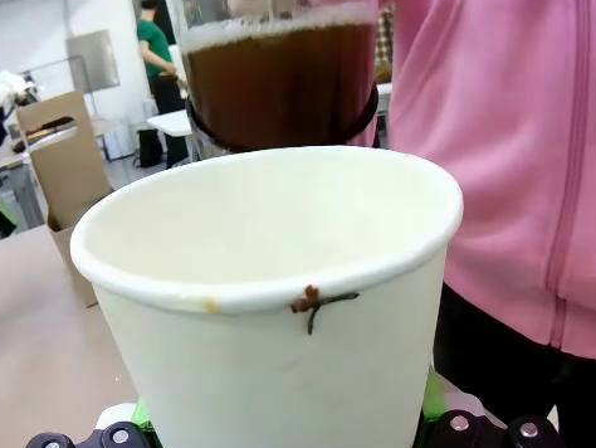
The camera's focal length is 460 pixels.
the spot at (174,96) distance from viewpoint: 415 cm
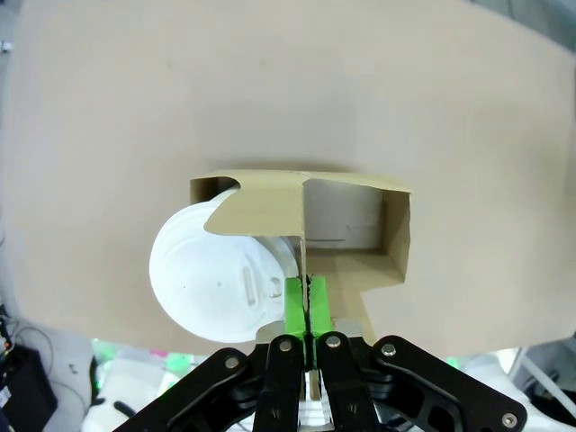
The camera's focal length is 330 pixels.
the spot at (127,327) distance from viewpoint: 47 cm
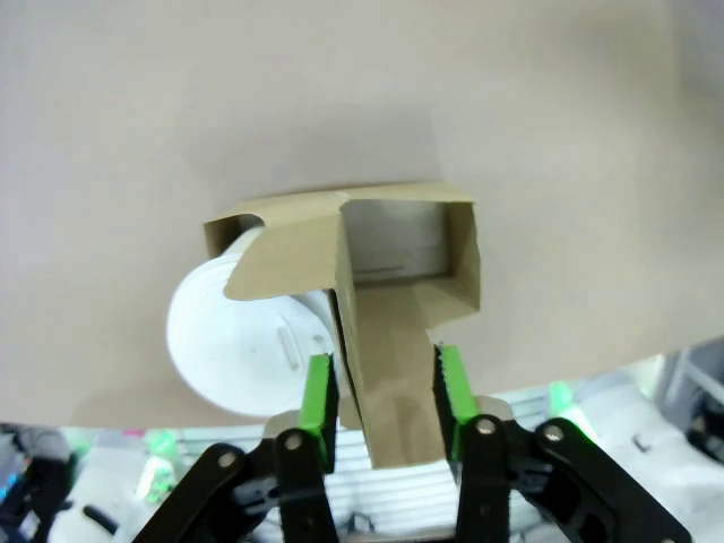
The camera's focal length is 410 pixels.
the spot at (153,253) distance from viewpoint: 34 cm
